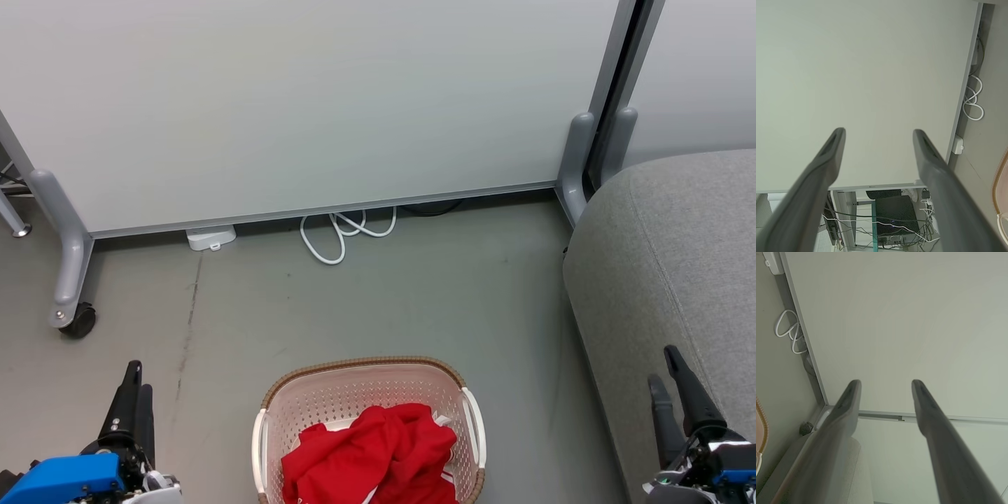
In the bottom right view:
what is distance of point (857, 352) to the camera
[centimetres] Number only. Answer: 76.3
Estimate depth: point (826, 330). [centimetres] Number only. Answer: 72.5
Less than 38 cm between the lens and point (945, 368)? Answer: no
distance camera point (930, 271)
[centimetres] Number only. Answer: 54.5
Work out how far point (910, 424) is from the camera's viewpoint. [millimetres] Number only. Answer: 972
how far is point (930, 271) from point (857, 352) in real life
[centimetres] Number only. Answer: 42.2
